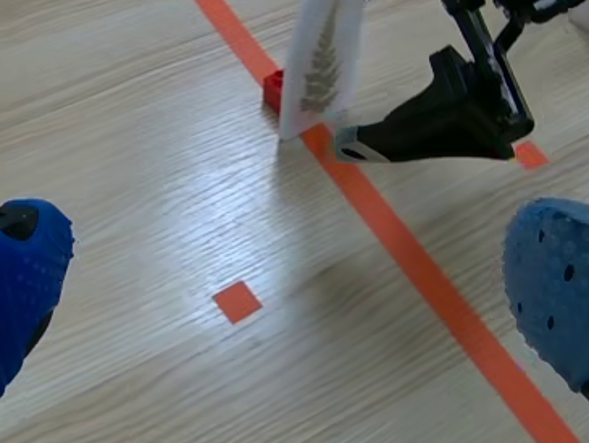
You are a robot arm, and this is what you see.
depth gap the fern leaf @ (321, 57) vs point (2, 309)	256 millimetres
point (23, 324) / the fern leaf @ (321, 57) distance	279 millimetres
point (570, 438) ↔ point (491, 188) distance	147 millimetres
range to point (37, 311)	105 millimetres
